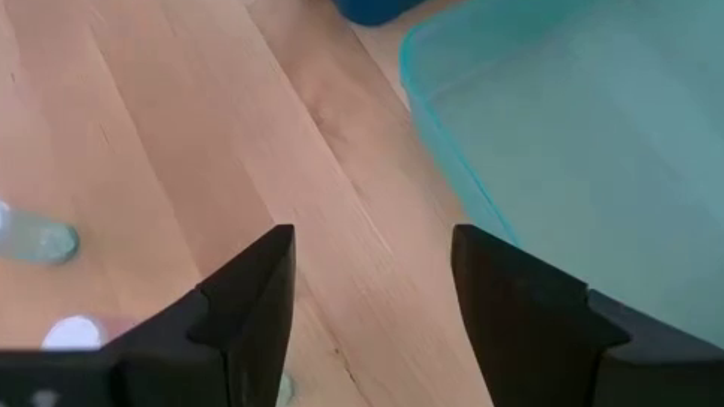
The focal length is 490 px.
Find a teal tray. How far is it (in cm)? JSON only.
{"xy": [603, 83], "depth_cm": 25.1}
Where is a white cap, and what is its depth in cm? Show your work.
Location: (78, 334)
Edge pixels: (48, 332), (105, 332)
Apparent size = 105 - 48 = 57 px
Actual size ≈ 2.3 cm
Distance from the camera = focal length × actual size / apparent size = 490 × 2.3 / 57 = 19.8 cm
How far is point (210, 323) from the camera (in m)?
0.063
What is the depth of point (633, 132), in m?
0.241
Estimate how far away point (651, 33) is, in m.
0.255
